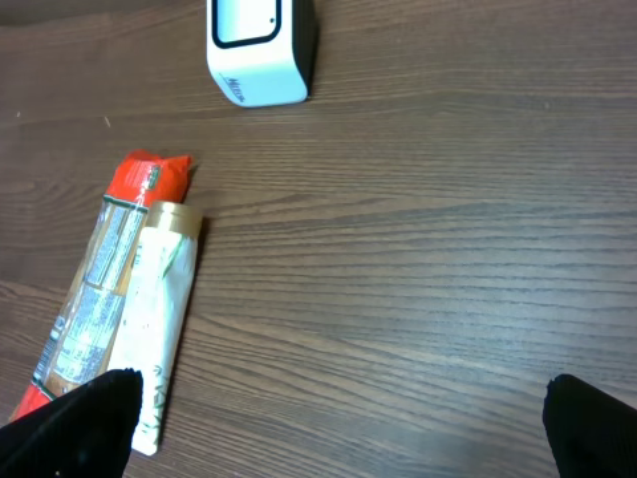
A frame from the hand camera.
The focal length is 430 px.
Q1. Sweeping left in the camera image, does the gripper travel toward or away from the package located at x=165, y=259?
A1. Toward.

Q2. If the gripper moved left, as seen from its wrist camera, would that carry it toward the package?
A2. Yes.

